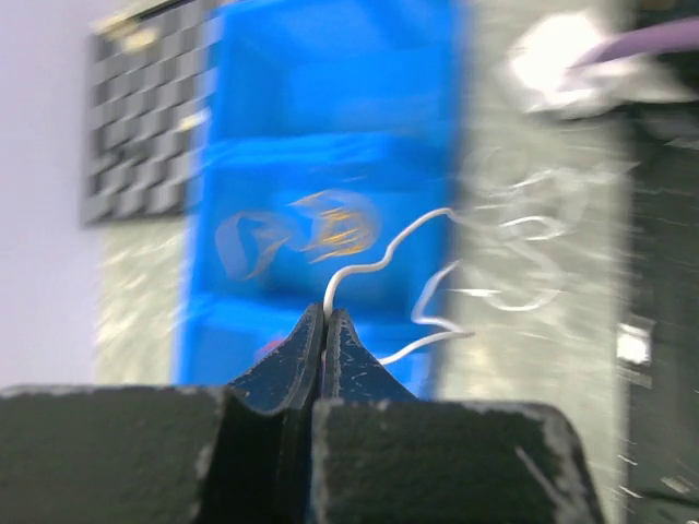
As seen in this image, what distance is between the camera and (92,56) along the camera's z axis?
0.67 m

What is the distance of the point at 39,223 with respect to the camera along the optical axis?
0.61 metres

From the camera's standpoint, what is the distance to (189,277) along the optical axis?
425 millimetres

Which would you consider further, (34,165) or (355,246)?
(34,165)

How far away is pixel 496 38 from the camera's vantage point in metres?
0.41

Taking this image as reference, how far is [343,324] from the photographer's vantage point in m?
0.12

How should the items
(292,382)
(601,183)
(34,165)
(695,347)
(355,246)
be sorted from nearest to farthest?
(292,382)
(695,347)
(601,183)
(355,246)
(34,165)

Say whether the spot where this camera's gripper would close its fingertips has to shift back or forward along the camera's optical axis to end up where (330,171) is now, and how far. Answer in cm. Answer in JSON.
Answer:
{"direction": "forward", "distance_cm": 24.3}

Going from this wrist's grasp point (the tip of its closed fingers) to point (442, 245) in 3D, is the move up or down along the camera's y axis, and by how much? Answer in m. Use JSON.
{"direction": "up", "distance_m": 0.036}

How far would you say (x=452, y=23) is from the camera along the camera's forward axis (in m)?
0.37

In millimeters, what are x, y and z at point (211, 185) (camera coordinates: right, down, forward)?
(-139, -81, 434)

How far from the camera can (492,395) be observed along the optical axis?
15.49 inches

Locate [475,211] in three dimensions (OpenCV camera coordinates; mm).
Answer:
(122, -51, 409)

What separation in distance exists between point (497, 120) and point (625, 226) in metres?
0.15

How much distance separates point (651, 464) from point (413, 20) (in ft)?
1.41

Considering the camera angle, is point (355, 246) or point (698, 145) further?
point (355, 246)

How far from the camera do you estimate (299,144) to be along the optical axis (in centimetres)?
37.1

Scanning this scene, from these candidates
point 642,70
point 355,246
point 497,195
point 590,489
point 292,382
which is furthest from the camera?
point 355,246

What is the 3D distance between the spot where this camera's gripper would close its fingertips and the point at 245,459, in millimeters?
105

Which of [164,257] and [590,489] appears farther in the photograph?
[164,257]

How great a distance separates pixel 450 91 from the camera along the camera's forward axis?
1.257 feet

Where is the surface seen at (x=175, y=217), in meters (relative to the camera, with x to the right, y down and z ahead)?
(-0.232, -0.063, 0.572)

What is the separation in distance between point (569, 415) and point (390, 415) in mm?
397

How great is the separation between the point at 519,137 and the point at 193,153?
0.40m

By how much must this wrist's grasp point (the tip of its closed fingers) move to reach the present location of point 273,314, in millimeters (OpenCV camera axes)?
(-59, 26, 226)

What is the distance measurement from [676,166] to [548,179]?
9.3cm

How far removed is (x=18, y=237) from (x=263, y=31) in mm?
444
